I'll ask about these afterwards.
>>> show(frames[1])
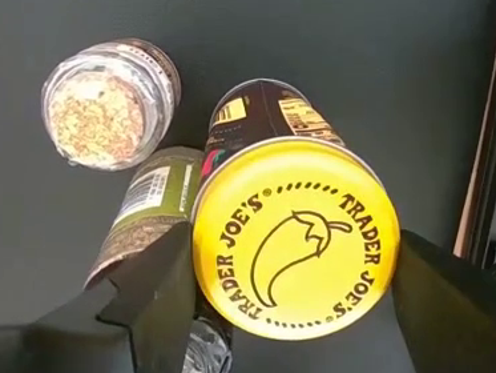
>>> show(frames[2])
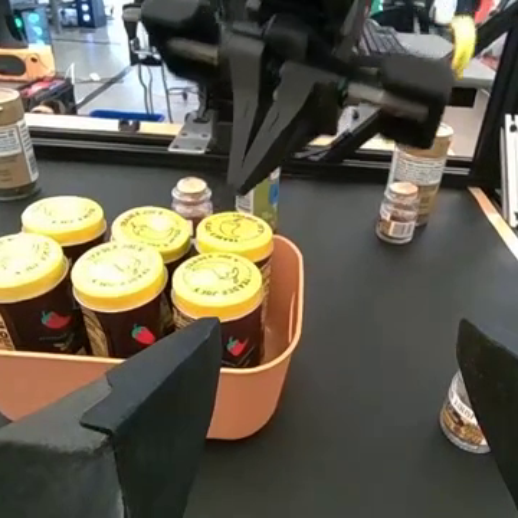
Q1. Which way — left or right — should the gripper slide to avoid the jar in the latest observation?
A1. right

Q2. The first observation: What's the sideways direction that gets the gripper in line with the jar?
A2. left

